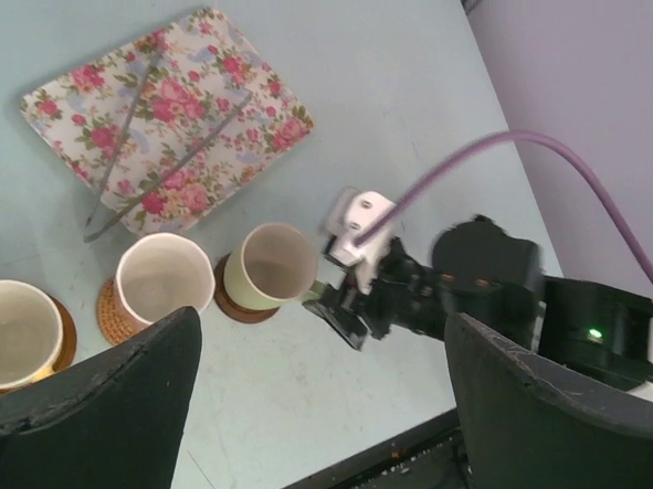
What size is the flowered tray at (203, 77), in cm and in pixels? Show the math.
Real size ≈ 21.7 cm
Edges: (114, 51), (231, 194)
Size in pixels = √((231 - 114)² + (194 - 51)²) = 185 px
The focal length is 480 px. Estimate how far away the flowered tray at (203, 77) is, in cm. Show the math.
Distance = focal length × real size / size in pixels = 480 × 21.7 / 185 = 56.3 cm
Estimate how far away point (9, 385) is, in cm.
34.5
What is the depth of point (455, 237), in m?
0.322
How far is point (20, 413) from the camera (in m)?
0.073
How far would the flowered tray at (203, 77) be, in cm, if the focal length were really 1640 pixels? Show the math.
Distance = focal length × real size / size in pixels = 1640 × 21.7 / 185 = 192.4 cm
